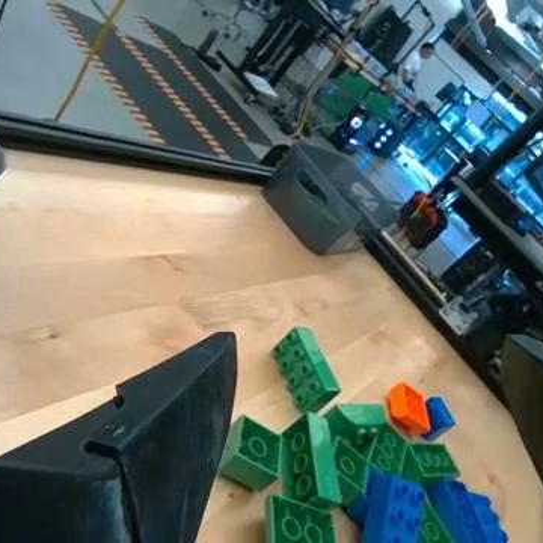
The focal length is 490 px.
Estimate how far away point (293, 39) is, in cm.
444.4
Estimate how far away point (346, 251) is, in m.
0.74
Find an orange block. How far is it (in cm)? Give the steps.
Position in the image: (406, 401)
Edge pixels: (391, 390), (429, 428)
Size in the image = √((429 - 391)² + (428 - 390)²) = 54 px
Actual size ≈ 5.2 cm
Distance from the camera = focal length · actual size / size in the image = 490 · 5.2 / 54 = 47.2 cm
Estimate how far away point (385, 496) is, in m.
0.33
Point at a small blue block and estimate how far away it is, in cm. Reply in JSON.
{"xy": [441, 417], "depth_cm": 48.8}
